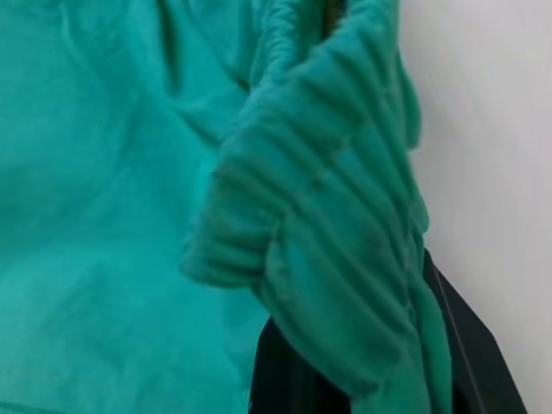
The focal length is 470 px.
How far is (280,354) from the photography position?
6.4cm

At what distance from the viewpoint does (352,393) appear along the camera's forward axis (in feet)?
0.203

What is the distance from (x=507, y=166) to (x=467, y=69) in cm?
4.5

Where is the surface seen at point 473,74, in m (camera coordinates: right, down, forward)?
(0.081, -0.054, 0.184)

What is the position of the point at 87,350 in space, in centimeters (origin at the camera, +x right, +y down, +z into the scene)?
(-4.6, 3.6, 11.9)

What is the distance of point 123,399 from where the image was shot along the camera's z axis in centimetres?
11.4

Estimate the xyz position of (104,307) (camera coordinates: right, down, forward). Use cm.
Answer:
(-4.3, 2.5, 12.2)

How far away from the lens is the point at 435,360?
6.3cm

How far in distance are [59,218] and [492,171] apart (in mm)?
148

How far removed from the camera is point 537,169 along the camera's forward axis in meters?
0.172

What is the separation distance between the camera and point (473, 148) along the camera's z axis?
0.570 ft

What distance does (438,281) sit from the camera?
0.232 feet

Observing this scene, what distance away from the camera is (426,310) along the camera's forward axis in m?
0.067

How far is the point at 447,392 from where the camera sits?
2.42 inches
